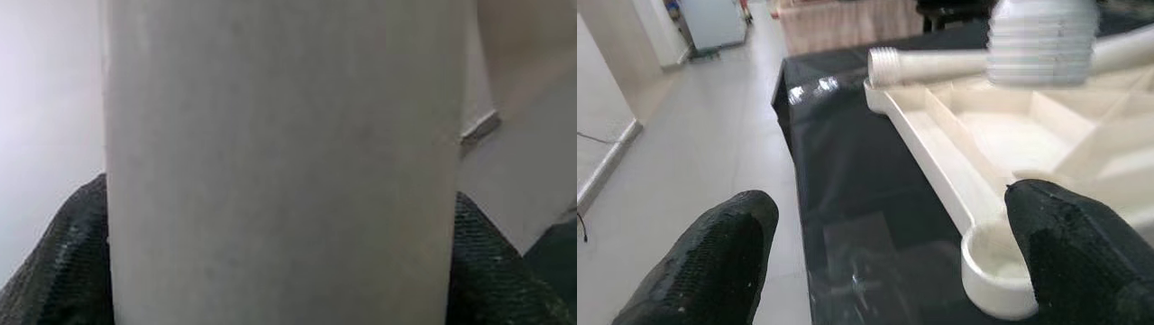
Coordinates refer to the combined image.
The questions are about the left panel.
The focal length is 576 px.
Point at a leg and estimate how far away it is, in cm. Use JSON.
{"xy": [273, 108], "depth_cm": 5.1}
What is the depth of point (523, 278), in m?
0.064
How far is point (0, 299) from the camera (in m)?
0.065
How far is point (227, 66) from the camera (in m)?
0.052
